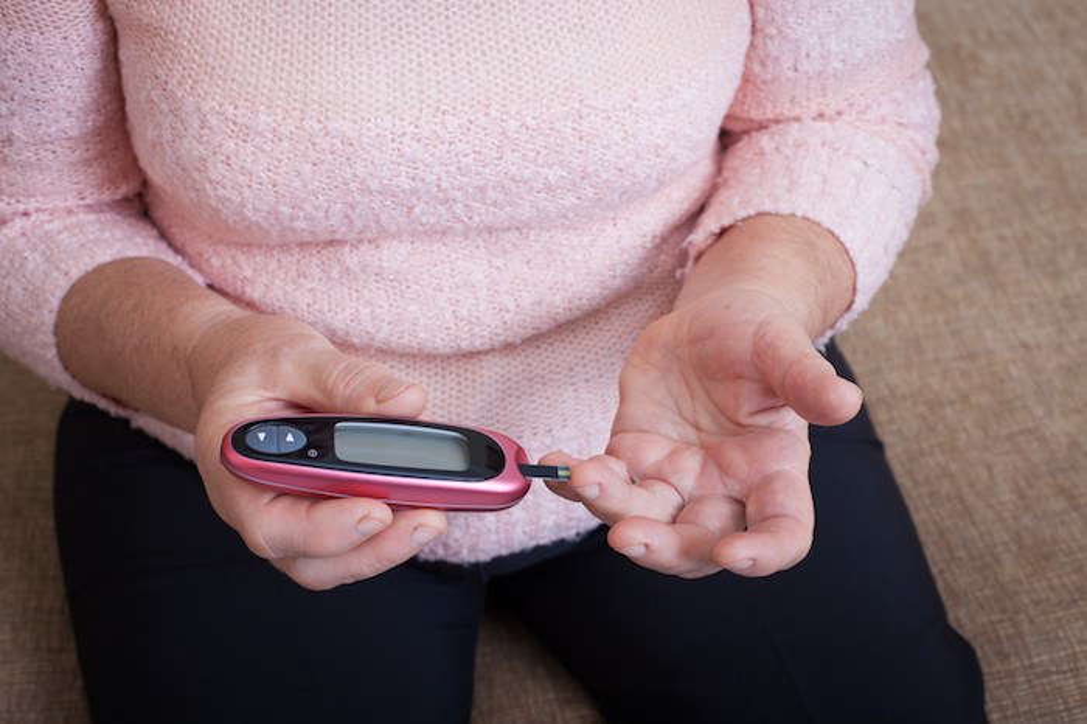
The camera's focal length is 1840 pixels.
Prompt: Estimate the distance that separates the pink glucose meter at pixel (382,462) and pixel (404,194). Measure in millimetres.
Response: about 121 millimetres

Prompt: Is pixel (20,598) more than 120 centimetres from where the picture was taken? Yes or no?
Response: no

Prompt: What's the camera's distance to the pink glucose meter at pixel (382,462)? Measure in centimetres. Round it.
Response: about 64 centimetres

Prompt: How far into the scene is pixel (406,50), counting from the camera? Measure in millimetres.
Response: about 687 millimetres

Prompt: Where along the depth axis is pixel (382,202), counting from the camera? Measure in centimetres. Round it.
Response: about 71 centimetres

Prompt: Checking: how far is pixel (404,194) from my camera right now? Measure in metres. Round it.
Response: about 0.71 metres

